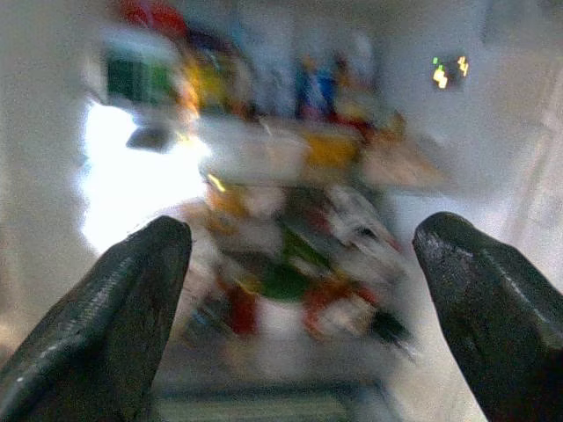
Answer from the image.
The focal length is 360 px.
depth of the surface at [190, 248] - 10.3 centimeters
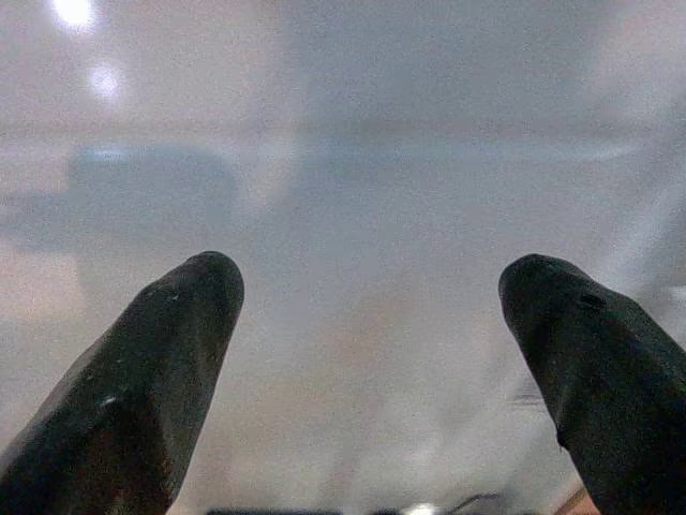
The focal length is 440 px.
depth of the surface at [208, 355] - 8.0 centimeters
